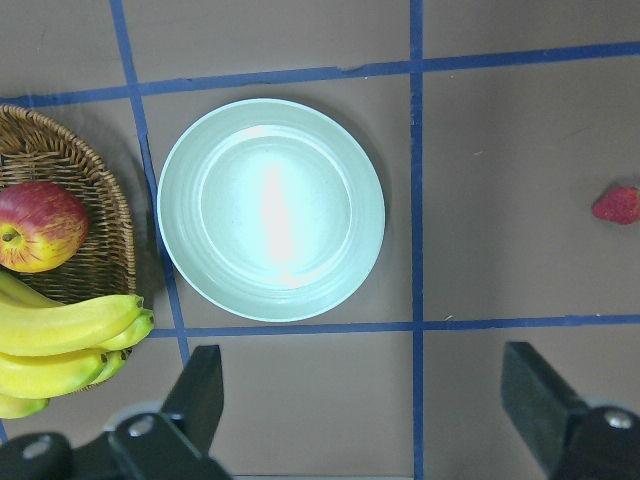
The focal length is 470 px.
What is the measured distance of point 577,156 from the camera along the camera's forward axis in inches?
15.29

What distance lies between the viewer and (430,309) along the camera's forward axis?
445mm

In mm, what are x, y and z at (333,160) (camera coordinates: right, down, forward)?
(5, -65, 392)

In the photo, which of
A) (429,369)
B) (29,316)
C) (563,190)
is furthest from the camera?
(429,369)

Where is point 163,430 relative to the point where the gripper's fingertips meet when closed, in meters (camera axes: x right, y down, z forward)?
(-0.046, 0.002, -0.061)

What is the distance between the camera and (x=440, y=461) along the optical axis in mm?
505

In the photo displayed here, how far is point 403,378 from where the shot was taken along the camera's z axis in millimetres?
473

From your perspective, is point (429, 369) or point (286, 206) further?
point (429, 369)

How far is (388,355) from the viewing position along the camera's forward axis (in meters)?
0.465

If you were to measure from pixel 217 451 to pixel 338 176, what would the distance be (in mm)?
343

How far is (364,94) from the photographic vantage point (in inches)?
15.11

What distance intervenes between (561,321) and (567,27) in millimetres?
256

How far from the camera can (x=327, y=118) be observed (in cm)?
36.7

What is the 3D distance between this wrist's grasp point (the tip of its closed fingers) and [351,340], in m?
0.309

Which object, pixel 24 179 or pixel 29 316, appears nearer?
pixel 29 316

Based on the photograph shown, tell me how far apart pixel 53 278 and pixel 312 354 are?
0.263m

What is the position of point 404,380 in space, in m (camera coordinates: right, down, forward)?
(0.078, 0.144, 0.473)

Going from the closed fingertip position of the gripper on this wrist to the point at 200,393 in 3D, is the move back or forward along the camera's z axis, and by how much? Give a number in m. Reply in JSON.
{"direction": "back", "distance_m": 0.039}

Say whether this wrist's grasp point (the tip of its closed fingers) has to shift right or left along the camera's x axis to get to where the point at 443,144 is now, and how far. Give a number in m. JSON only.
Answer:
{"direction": "right", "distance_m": 0.086}

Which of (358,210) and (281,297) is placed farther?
(281,297)

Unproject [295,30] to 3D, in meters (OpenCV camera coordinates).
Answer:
(-0.026, -0.165, 0.372)

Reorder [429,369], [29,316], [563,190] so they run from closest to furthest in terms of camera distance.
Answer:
[29,316] < [563,190] < [429,369]

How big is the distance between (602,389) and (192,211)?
1.415ft

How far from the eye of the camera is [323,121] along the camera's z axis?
37.0cm

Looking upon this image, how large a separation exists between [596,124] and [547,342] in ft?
0.671

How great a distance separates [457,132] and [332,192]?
11.5 centimetres

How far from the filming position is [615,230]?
16.03 inches
